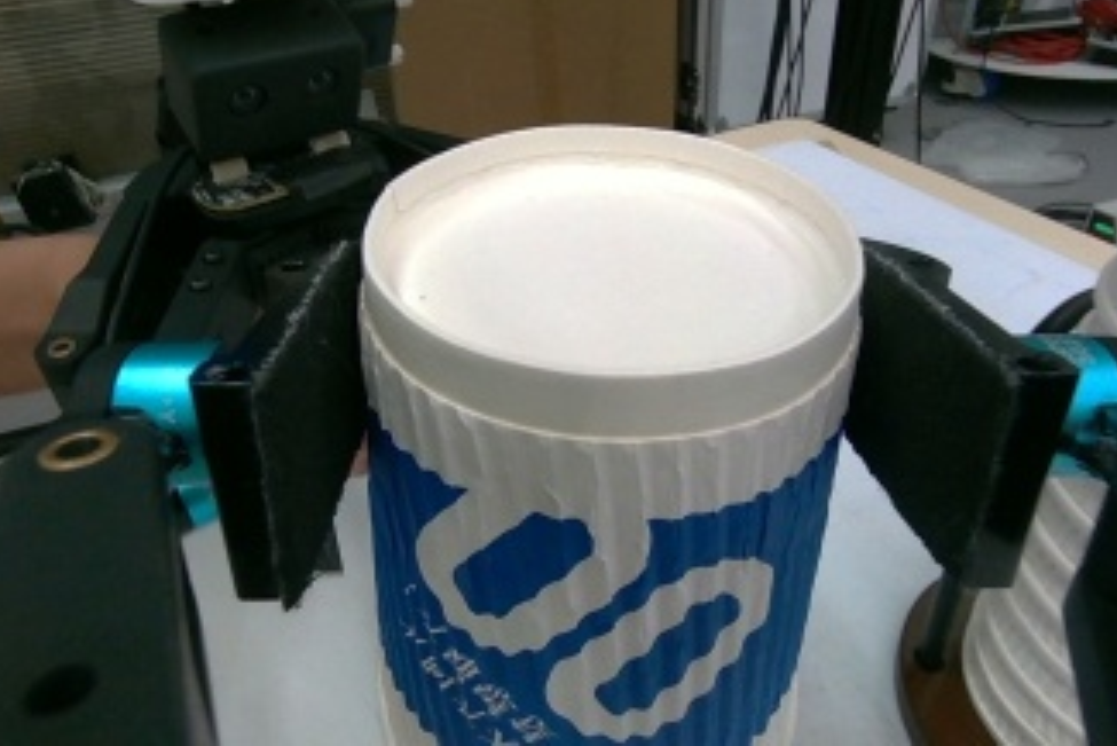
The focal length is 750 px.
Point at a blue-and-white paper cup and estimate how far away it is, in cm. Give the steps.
Position in the image: (613, 283)
Edges: (371, 433), (835, 438)
Apparent size = sqrt((835 - 371)^2 + (438 - 433)^2) = 464 px
Physical size: about 5.2 cm
Distance from the camera = focal length * physical size / apparent size = 750 * 5.2 / 464 = 8.4 cm
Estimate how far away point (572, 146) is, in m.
0.108
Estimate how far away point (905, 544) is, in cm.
27.8
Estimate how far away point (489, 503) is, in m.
0.076
